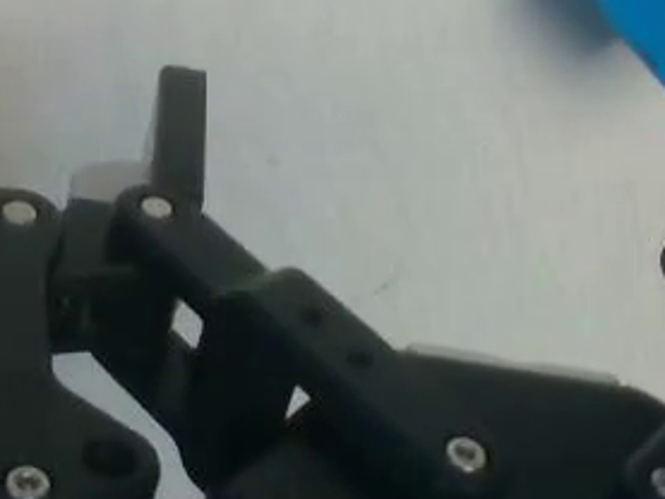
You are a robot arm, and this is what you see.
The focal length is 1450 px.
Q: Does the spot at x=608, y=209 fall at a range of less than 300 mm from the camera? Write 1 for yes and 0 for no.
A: 0
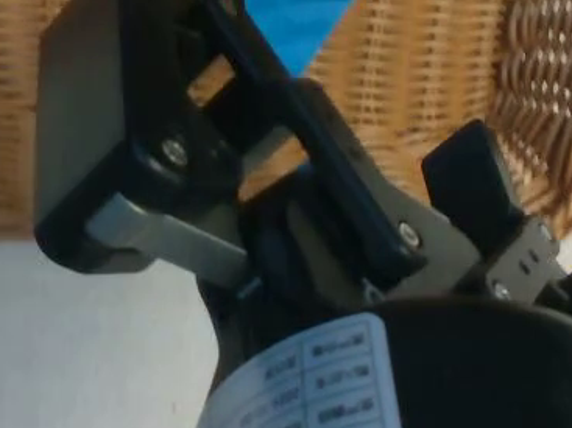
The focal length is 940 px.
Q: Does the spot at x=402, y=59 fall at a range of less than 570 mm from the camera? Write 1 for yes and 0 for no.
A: 1
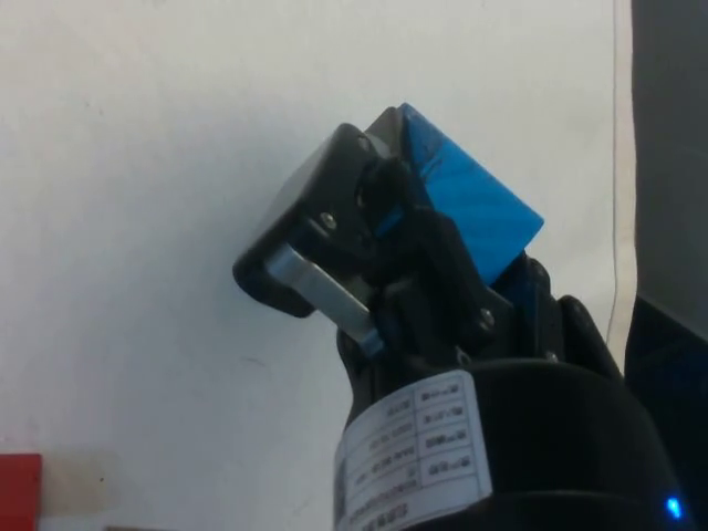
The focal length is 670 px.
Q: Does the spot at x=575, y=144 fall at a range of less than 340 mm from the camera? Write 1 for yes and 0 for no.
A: 0
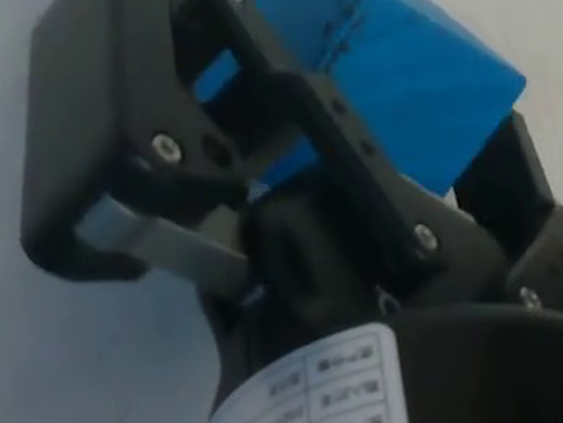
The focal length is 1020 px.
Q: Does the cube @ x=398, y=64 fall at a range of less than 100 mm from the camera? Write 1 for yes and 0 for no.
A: 0
